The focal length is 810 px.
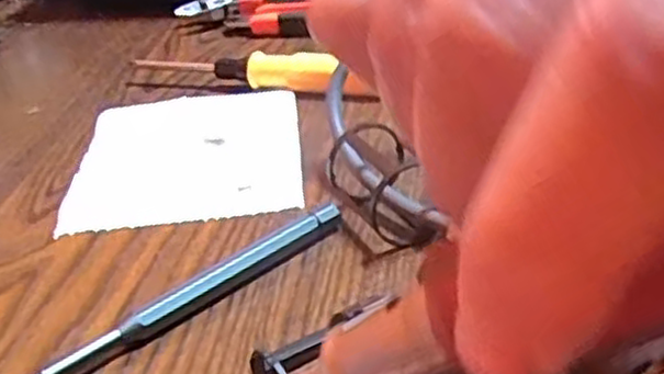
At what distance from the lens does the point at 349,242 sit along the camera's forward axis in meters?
0.31

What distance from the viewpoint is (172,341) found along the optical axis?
0.884 ft

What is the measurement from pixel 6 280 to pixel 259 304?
10.3 cm

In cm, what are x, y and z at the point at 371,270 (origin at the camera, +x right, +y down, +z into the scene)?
(1.4, 3.0, 29.6)

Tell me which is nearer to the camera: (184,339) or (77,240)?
(184,339)

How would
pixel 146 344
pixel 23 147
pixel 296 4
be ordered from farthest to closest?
pixel 296 4 → pixel 23 147 → pixel 146 344

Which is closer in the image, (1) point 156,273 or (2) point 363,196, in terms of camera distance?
(1) point 156,273

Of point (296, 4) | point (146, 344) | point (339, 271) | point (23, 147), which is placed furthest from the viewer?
point (296, 4)

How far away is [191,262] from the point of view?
0.31 meters

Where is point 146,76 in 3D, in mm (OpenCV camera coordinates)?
(-110, -66, 483)

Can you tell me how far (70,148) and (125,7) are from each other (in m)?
0.32

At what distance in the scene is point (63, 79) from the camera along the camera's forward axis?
1.646 feet

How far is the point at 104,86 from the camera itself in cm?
48.1

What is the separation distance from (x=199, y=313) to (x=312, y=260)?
0.156ft

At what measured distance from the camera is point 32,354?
26.9 centimetres

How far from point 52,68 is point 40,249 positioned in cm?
23.0

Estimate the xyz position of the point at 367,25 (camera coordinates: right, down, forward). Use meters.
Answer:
(0.005, -0.021, 0.107)

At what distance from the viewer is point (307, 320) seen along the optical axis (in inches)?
10.76

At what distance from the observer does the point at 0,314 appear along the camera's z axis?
291 mm

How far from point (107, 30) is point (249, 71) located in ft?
0.61

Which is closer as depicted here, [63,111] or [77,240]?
[77,240]

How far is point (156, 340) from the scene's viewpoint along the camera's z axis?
0.886 feet

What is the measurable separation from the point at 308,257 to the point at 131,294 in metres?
0.07
